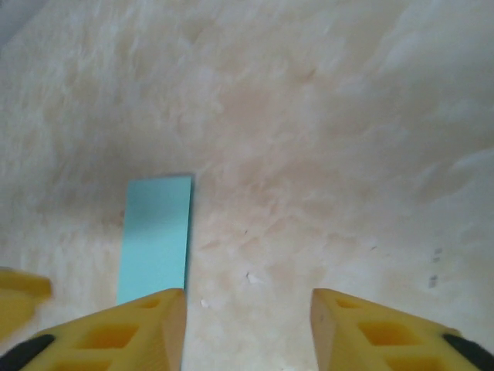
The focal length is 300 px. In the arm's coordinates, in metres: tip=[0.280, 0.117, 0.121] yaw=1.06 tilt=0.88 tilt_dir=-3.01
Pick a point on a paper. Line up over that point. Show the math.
Paper: at (157, 236)
Going straight down, the gripper lands at: (355, 279)
Error right in the image ≈ -0.182 m
Error up in the image ≈ 0.032 m
Image right, in the arm's axes = (cos(yaw), sin(yaw)) = (cos(1.06), sin(1.06)) = (0.489, 0.872)
Image up, in the arm's axes = (-sin(yaw), cos(yaw)) = (-0.872, 0.489)
Move = error right × image right + error up × image up = -0.182 × (0.489, 0.872) + 0.032 × (-0.872, 0.489) = (-0.117, -0.143) m
Goal = tip + move = (0.280, 0.117) + (-0.117, -0.143) = (0.163, -0.026) m
Length of the move = √((-0.117)² + (-0.143)²) = 0.185 m
Already lined up (within 0.02 m)? 0.185 ≥ 0.02, so no
